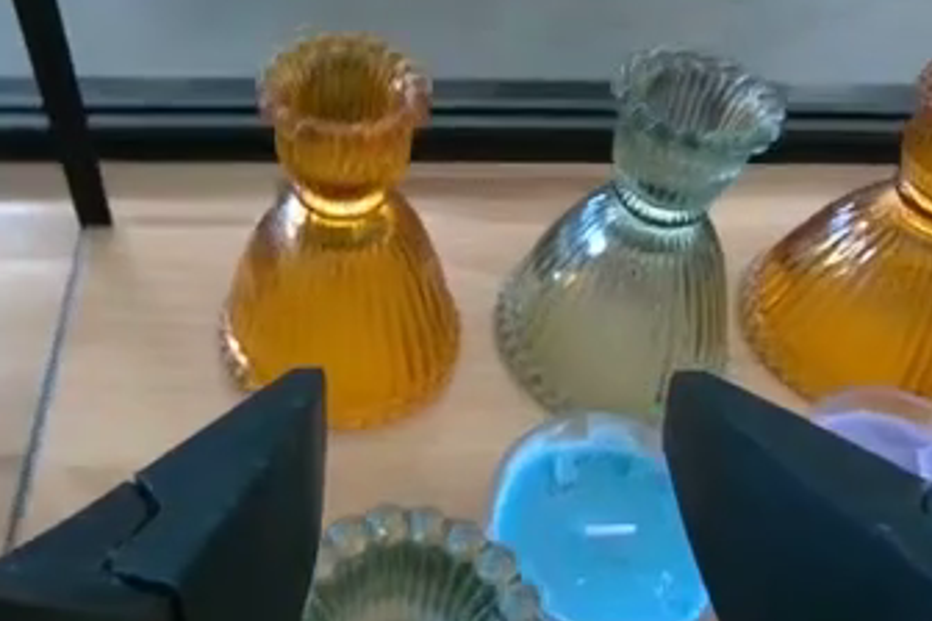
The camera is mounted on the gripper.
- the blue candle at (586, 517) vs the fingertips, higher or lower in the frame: lower
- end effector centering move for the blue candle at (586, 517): right by 2.6cm / down by 6.5cm
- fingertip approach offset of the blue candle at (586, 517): 6.6cm
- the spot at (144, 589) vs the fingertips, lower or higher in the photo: lower
